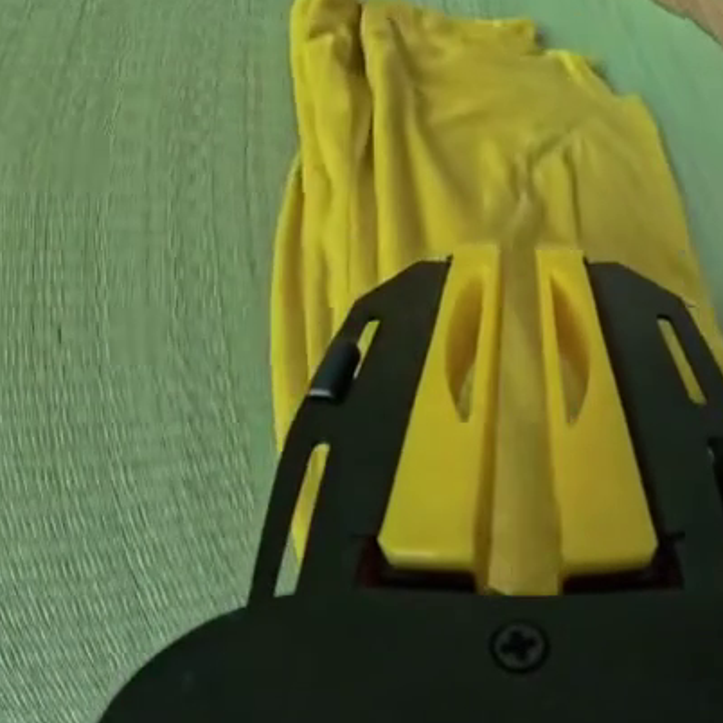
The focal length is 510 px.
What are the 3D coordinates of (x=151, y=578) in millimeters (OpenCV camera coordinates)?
(-107, 106, 237)

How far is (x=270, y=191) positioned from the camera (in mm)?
303

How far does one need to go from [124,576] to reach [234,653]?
0.213 metres

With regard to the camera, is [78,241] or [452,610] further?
[78,241]

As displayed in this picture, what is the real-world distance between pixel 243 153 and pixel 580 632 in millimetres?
313

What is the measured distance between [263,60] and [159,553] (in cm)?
30.8

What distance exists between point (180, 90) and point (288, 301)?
0.157 m

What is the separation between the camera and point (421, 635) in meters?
0.055

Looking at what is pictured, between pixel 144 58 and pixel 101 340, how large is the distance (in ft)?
0.596

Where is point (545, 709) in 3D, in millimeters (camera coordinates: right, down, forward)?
(16, 38, 46)

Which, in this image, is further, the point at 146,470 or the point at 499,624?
the point at 146,470

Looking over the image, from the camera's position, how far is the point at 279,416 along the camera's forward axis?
0.270 meters

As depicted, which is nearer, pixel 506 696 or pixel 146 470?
pixel 506 696

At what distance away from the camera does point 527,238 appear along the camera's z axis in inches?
12.70

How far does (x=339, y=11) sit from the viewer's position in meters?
0.312

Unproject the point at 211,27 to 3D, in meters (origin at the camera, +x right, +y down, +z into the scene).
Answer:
(-0.121, -0.222, 0.308)

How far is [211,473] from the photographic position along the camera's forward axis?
26.1cm

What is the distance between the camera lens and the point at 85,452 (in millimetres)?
239

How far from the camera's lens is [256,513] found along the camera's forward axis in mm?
263

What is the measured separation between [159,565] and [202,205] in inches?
7.57

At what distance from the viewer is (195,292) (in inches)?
10.93
